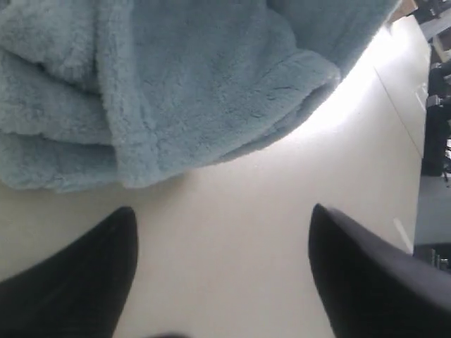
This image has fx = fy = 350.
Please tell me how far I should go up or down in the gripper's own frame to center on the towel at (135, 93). up by 4 cm
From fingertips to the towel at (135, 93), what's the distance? 7 cm
